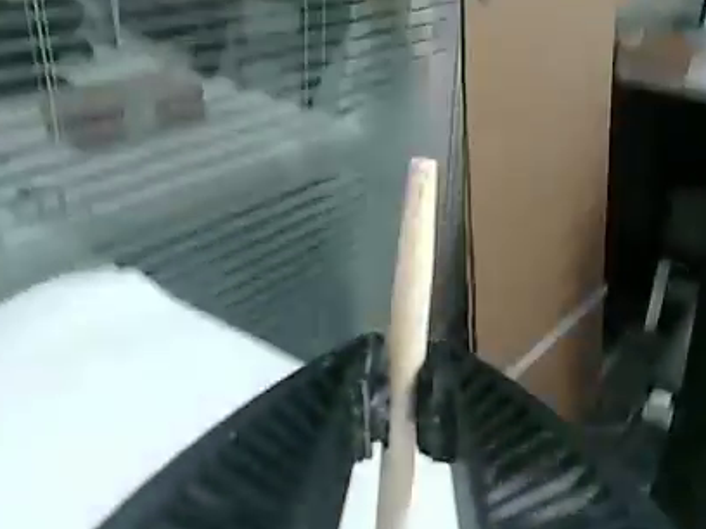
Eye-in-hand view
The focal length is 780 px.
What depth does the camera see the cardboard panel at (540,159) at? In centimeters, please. 143.0 cm.
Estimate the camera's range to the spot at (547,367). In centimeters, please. 166.1 cm.
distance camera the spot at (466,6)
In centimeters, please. 114.1 cm.
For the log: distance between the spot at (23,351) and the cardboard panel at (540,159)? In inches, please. 40.0 in.
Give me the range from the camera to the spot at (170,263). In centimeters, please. 90.1 cm.
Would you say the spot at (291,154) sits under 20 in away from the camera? Nope.
